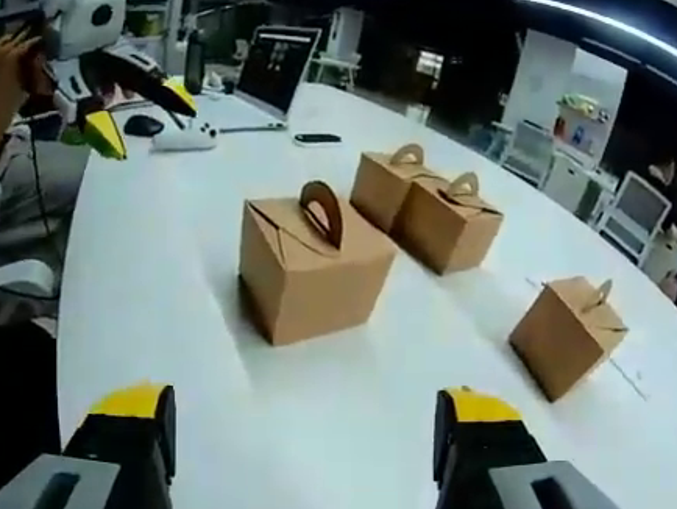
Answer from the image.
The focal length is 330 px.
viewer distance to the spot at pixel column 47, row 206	0.661 m.
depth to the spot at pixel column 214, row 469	0.167 m.
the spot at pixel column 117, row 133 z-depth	0.208 m.
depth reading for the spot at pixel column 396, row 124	1.155 m.
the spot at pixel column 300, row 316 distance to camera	0.250 m.
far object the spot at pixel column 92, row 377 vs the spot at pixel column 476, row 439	The spot at pixel column 92, row 377.
